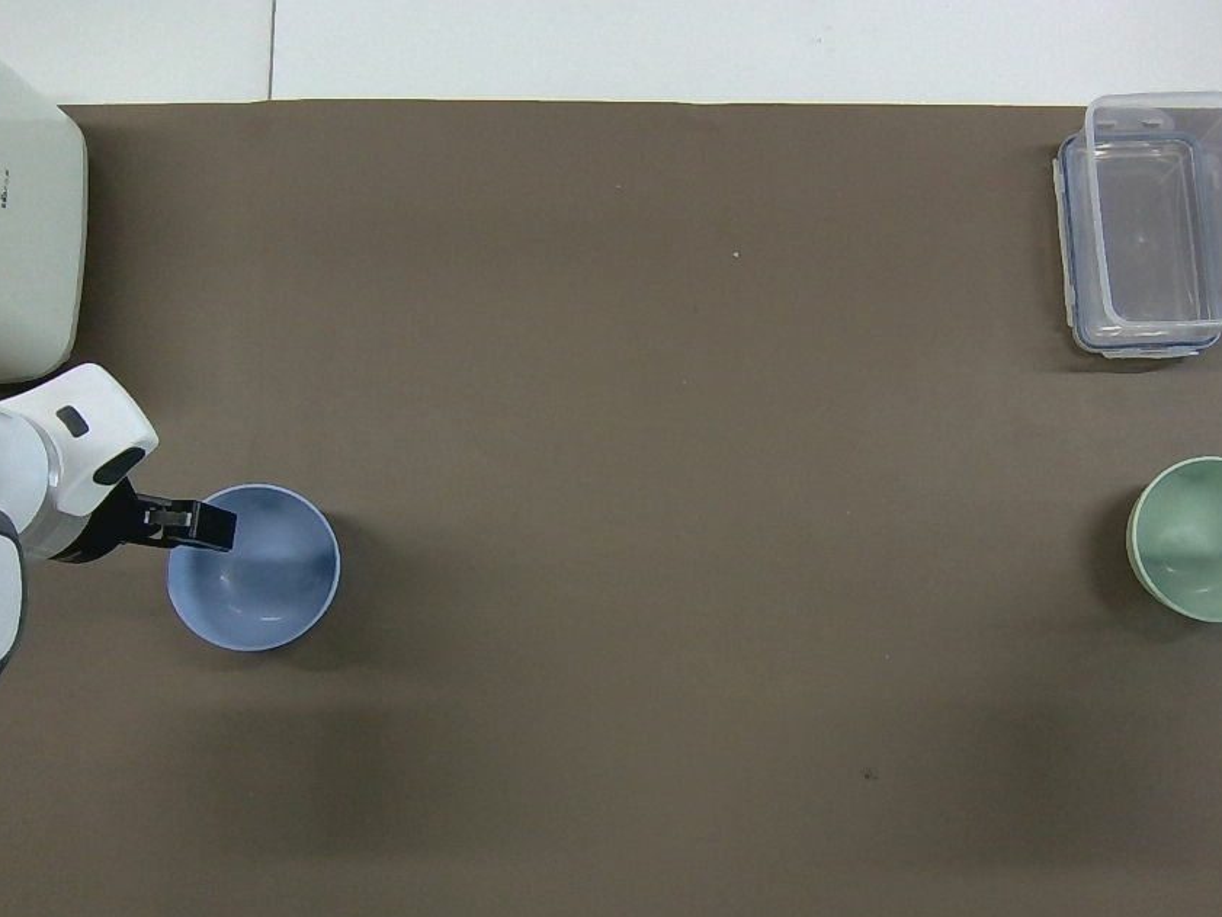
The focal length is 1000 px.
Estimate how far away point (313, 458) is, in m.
0.869
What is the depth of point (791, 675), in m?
0.844
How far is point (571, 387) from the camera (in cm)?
87.5
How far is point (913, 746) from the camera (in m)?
0.838
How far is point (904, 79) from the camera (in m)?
0.904
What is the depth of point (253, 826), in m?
0.823
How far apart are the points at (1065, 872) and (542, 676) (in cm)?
46.4
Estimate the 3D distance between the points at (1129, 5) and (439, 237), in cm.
66.5
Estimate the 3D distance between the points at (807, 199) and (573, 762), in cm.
53.3
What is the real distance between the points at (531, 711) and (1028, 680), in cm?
42.2
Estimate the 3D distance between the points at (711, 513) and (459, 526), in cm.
21.6
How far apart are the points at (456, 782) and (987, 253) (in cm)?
65.1
